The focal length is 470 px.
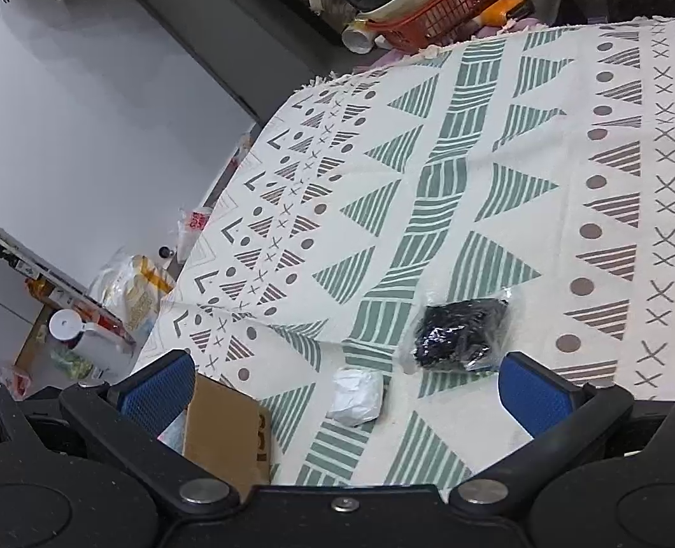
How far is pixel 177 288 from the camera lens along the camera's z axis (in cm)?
68.7

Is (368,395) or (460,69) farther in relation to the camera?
(460,69)

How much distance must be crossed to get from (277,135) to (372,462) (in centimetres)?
54.3

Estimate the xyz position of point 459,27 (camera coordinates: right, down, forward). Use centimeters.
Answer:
(17.1, -34.4, 58.7)

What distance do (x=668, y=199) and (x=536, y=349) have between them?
0.519 feet

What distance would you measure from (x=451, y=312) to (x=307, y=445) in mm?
177

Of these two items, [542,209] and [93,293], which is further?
[93,293]

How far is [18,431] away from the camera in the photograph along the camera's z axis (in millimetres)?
63

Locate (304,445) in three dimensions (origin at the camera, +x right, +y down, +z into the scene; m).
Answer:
(-0.030, 0.152, 0.400)

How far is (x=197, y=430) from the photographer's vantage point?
364 millimetres

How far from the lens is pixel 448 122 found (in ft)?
1.64

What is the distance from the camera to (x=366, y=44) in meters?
0.80

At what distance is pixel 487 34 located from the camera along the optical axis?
0.57 metres

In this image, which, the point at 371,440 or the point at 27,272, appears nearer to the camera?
the point at 371,440

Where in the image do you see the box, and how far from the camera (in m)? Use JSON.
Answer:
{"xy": [230, 435], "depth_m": 0.388}

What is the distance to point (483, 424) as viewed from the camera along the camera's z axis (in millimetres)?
308

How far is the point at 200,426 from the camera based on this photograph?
370 millimetres

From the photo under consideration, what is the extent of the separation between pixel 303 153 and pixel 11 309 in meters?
2.37
